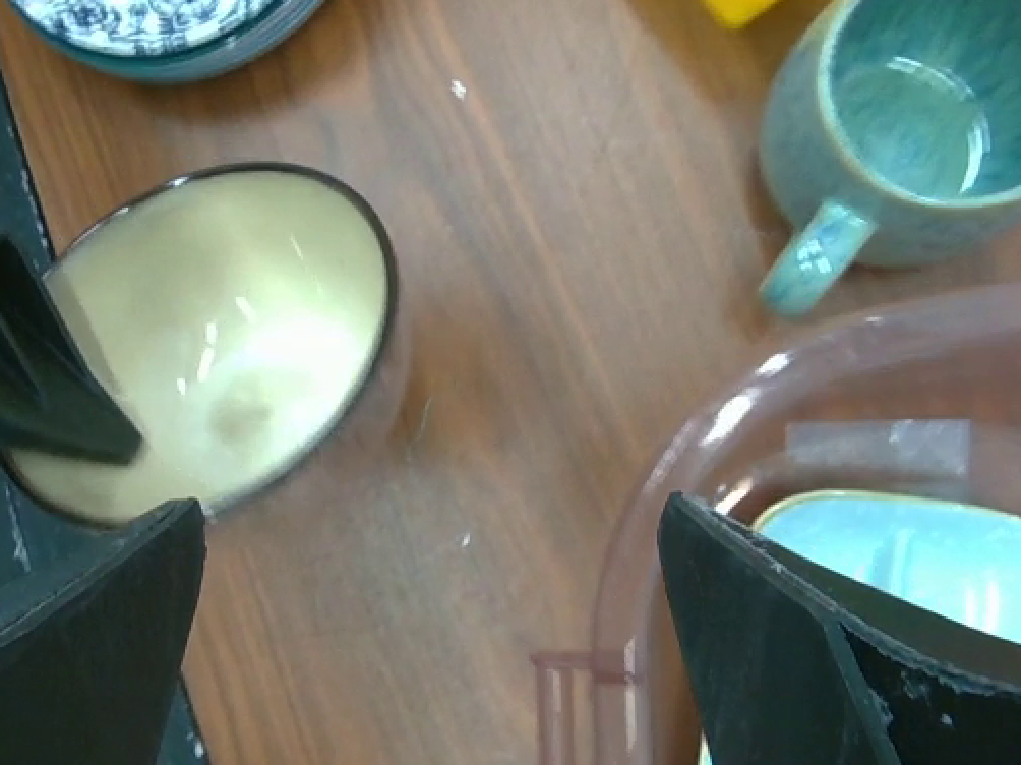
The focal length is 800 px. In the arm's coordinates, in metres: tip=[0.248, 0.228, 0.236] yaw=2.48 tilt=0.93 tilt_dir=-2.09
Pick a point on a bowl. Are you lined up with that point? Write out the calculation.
Bowl: pixel (228, 302)
Spot straight below the gripper: (524, 471)
Gap right in the image ≈ -0.098 m
Gap up in the image ≈ 0.063 m
Image right, in the arm's axes = (cos(yaw), sin(yaw)) = (cos(2.48), sin(2.48)) = (-0.789, 0.614)
Image up, in the arm's axes = (-sin(yaw), cos(yaw)) = (-0.614, -0.789)
Move = gap right * image right + gap up * image up = -0.098 * (-0.789, 0.614) + 0.063 * (-0.614, -0.789) = (0.039, -0.110) m
Target = tip + move = (0.248, 0.228) + (0.039, -0.110) = (0.287, 0.118) m
Length of the move = sqrt(0.039^2 + (-0.110)^2) = 0.117 m
Lined up (within 0.02 m)? 0.117 >= 0.02, so no
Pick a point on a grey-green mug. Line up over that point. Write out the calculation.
Grey-green mug: pixel (916, 137)
Spot straight below the gripper: (524, 471)
Gap right in the image ≈ 0.164 m
Gap up in the image ≈ 0.139 m
Image right, in the arm's axes = (cos(yaw), sin(yaw)) = (cos(2.48), sin(2.48)) = (-0.789, 0.614)
Image up, in the arm's axes = (-sin(yaw), cos(yaw)) = (-0.614, -0.789)
Move = gap right * image right + gap up * image up = 0.164 * (-0.789, 0.614) + 0.139 * (-0.614, -0.789) = (-0.215, -0.009) m
Target = tip + move = (0.248, 0.228) + (-0.215, -0.009) = (0.033, 0.219) m
Length of the move = sqrt((-0.215)^2 + (-0.009)^2) = 0.215 m
Lined up already (within 0.02 m)? 0.215 >= 0.02, so no
